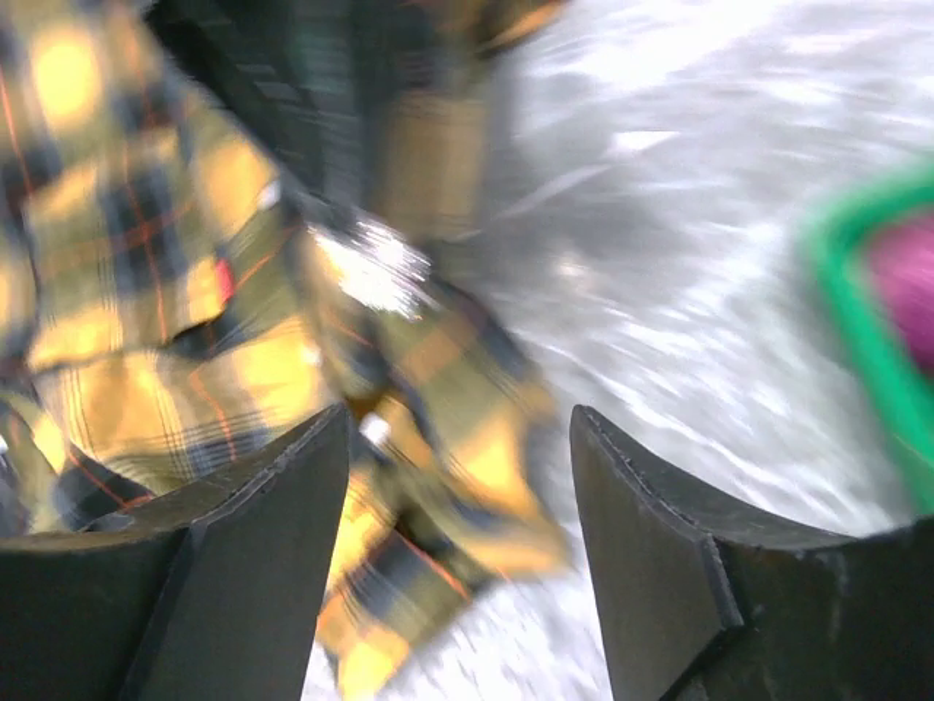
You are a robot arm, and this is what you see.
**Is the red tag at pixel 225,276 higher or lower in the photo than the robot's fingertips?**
higher

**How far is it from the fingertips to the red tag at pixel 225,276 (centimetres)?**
25.1

